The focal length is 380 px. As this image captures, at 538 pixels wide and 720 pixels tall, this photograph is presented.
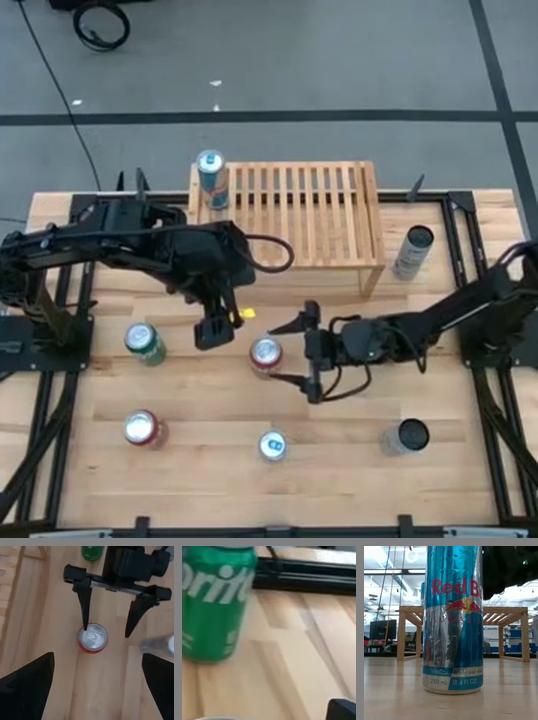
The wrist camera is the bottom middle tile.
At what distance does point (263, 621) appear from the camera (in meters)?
0.483

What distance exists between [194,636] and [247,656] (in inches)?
2.85

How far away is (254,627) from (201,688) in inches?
5.41

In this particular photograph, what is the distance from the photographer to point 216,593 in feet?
1.099

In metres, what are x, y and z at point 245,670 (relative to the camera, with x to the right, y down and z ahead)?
(-0.024, 0.038, 0.389)

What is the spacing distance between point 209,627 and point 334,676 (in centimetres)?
14.3

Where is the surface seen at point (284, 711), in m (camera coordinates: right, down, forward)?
(0.012, 0.069, 0.352)

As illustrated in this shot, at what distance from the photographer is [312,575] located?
23.48 inches

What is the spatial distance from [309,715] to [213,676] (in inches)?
3.65

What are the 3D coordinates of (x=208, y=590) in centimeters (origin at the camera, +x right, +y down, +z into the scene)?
(-5.2, -3.7, 33.3)

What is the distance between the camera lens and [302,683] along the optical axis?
0.393 m

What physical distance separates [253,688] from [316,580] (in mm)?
259

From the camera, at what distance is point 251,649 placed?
42.3 cm

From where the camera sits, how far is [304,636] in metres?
0.473

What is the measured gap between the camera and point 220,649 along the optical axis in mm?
372

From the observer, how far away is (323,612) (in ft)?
1.758

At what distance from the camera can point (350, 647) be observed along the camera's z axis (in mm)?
475
